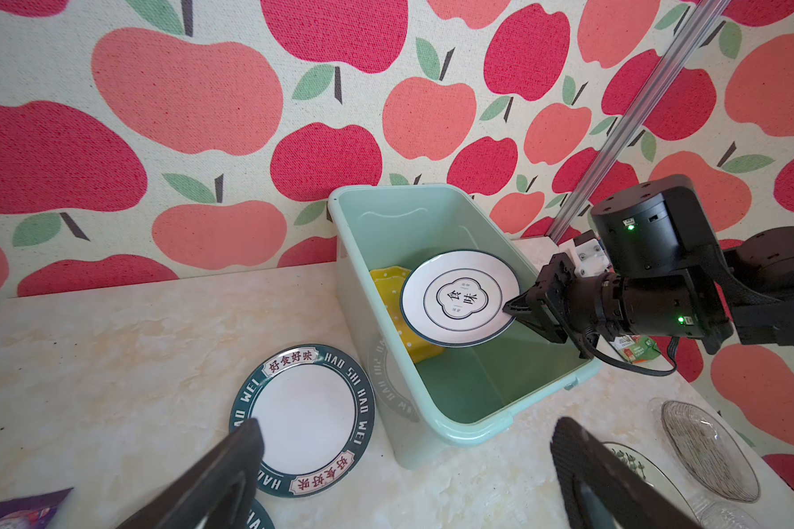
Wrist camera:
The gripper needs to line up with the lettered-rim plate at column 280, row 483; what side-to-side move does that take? Left by 14.4 cm.
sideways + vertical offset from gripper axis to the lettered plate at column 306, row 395 Left by 14.1 cm, down by 26.1 cm.
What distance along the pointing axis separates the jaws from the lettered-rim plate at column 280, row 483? About 13.8 cm.
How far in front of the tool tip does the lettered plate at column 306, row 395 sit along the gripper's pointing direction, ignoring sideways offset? About 23.9 cm.
